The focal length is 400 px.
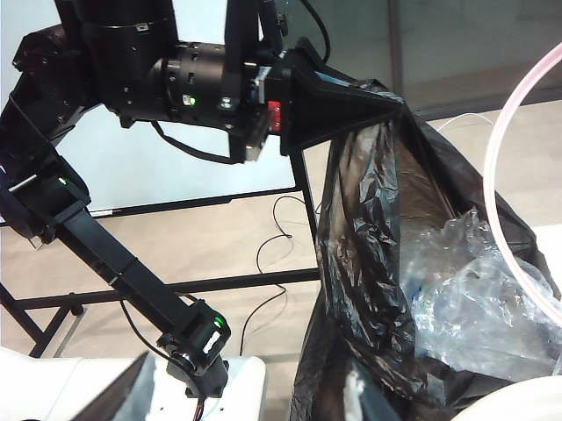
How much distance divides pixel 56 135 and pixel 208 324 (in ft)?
0.974

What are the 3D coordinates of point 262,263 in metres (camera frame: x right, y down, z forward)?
(-0.111, 0.252, 1.845)

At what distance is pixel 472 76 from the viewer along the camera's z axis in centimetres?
257.8

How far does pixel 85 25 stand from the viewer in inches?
9.62

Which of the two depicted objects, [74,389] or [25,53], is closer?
[25,53]

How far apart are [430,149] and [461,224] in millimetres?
74

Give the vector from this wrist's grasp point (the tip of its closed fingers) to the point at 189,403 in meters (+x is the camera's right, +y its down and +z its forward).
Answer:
(-0.130, 0.242, 0.480)

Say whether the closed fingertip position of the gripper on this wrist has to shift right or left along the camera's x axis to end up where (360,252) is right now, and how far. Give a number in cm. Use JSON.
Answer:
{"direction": "right", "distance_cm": 6.7}

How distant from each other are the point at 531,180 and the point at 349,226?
199.0 centimetres

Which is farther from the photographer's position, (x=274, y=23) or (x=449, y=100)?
(x=449, y=100)

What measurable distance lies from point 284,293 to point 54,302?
88.5 cm

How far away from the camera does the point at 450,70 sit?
8.408ft

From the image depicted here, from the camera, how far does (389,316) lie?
317 millimetres

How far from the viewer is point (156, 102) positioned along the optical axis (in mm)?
270

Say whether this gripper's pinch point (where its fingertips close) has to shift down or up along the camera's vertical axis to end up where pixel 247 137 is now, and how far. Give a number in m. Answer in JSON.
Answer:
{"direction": "up", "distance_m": 0.081}

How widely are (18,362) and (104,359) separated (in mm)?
170

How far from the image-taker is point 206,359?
50.8 cm

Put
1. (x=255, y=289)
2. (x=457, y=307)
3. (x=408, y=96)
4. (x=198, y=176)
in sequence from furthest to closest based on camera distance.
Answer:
(x=408, y=96)
(x=255, y=289)
(x=198, y=176)
(x=457, y=307)

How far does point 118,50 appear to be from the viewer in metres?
0.252

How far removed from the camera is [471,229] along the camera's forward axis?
1.099 feet

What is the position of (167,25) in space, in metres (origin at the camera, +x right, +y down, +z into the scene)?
(-0.078, -0.120, 0.262)

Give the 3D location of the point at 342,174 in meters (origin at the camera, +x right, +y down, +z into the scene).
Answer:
(0.043, -0.027, 0.307)

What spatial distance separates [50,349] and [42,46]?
5.812 ft

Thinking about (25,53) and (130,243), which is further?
(130,243)

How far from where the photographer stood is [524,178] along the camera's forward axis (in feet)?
6.444

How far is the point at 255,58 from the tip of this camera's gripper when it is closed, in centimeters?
20.1

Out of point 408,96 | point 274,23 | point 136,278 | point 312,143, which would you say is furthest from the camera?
point 408,96
